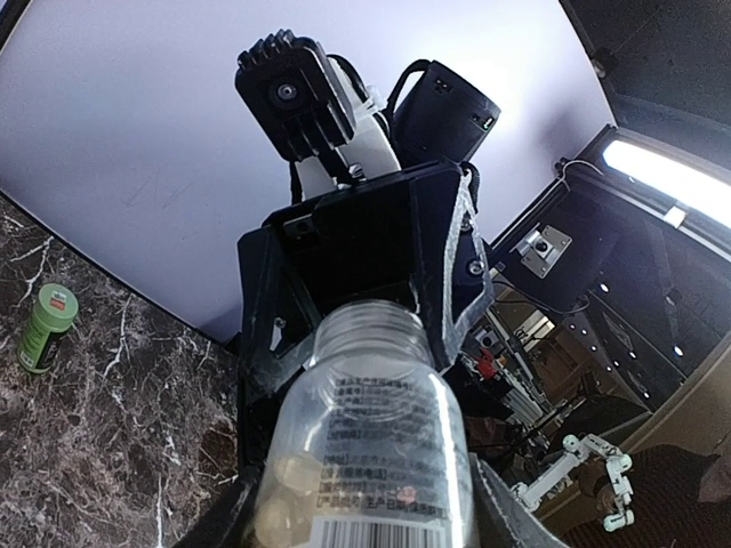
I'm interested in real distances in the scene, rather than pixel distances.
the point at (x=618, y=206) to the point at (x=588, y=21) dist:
248cm
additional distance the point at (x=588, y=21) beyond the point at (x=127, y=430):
162cm
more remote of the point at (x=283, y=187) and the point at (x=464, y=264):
the point at (x=283, y=187)
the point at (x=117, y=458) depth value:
36cm
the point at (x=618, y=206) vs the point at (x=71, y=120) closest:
the point at (x=71, y=120)
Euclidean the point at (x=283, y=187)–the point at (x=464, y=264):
54cm
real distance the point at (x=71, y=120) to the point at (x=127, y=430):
50cm
